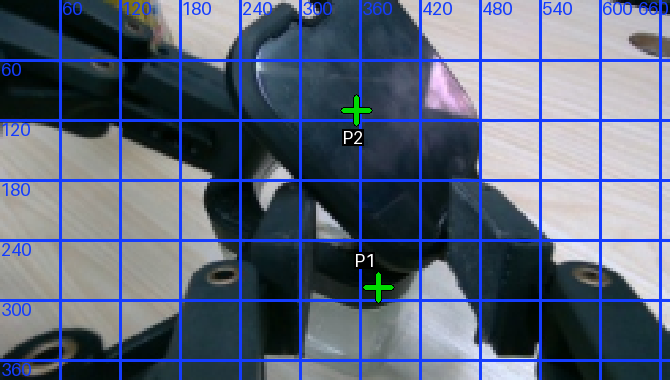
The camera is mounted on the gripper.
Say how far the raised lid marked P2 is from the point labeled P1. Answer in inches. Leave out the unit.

2.1

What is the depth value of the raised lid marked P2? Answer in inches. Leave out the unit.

4.7

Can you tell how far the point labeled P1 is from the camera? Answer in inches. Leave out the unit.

4.8

